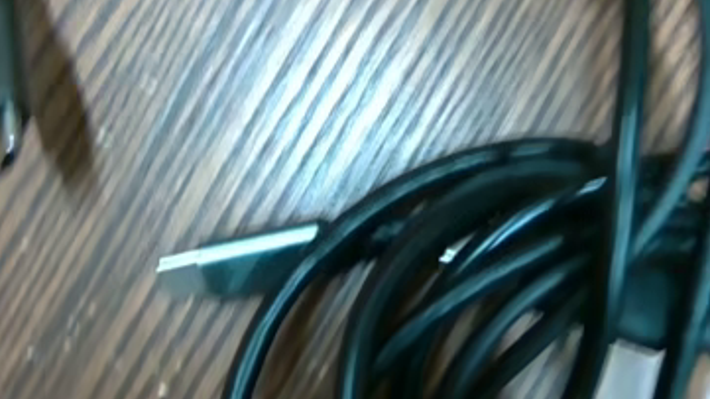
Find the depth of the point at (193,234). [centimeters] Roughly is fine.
About 12 cm.
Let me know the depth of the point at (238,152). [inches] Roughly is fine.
Looks like 5 in.
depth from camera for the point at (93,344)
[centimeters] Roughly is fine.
The depth is 12 cm.
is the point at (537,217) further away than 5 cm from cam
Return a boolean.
True
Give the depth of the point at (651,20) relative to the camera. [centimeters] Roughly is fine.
It's roughly 12 cm from the lens.
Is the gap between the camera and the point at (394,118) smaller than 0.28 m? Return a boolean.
True
